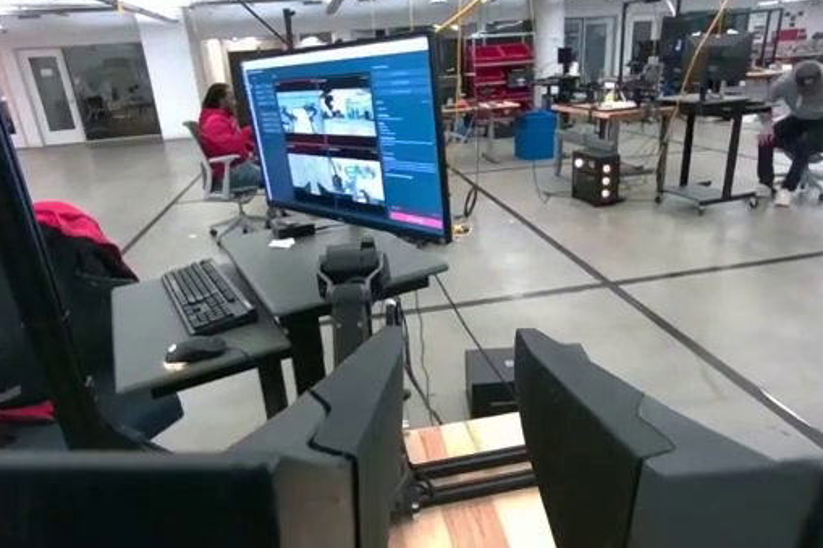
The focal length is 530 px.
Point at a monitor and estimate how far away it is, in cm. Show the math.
Pixel: (346, 105)
Opposite edges: (337, 45), (352, 224)
Apparent span = sqrt((352 - 337)**2 + (224 - 45)**2) = 180 px
Physical span ~ 41.9 cm
Distance = focal length * physical span / apparent span = 530 * 41.9 / 180 = 123.4 cm
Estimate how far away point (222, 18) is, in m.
5.588
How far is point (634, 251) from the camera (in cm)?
403.4
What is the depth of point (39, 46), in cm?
528.9
